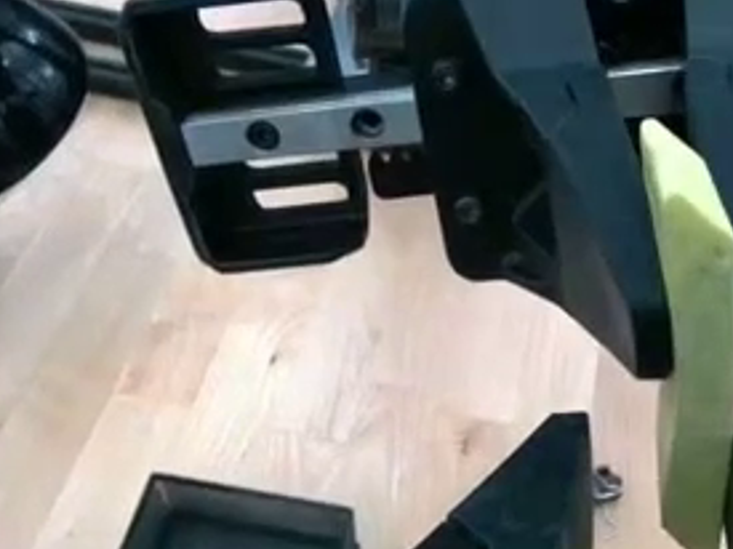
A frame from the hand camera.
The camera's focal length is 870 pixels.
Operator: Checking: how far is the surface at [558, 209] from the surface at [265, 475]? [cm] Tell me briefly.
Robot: roughly 42.5 cm
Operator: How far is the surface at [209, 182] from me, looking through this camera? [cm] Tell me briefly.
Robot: About 19.1 cm.
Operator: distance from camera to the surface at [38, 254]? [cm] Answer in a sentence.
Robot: I'd say 62.0 cm.
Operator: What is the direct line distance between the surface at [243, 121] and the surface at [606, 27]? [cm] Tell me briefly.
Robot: About 7.2 cm, straight-line.
